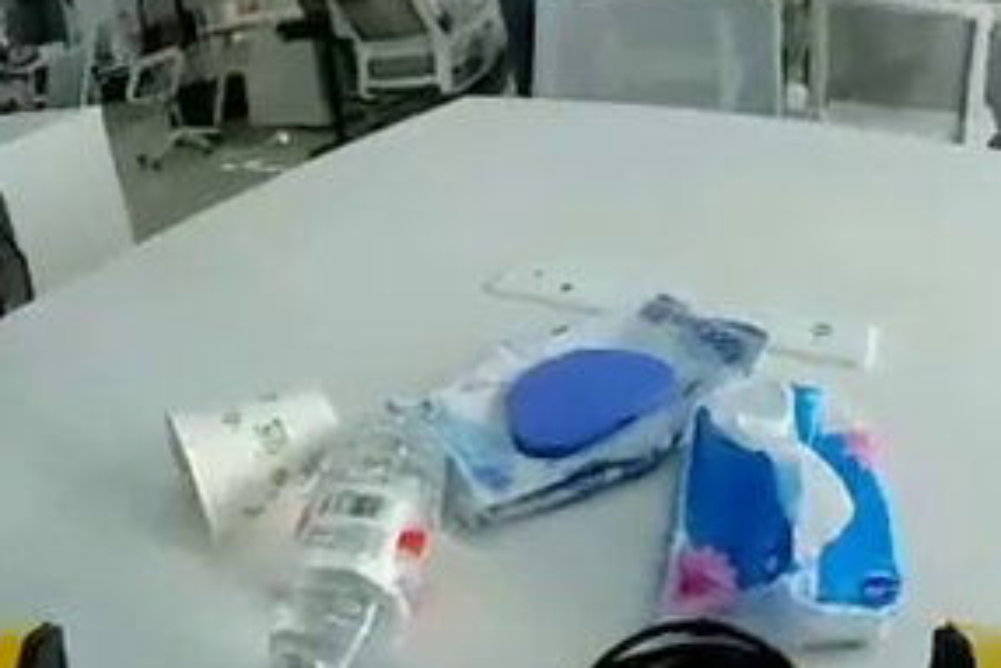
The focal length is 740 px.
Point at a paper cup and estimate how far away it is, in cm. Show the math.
Pixel: (250, 452)
Opposite edges: (243, 403), (281, 504)
Size in pixels = sqrt((281 - 243)**2 + (504 - 403)**2) = 108 px
Physical size ~ 5.8 cm
Distance from the camera = focal length * physical size / size in pixels = 740 * 5.8 / 108 = 39.7 cm
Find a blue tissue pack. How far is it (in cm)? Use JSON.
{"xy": [568, 414], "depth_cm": 42.4}
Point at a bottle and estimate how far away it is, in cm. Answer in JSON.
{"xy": [372, 512], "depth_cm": 31.5}
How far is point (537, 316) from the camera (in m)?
0.559
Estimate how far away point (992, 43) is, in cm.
213.0
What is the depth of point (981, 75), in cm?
138.0
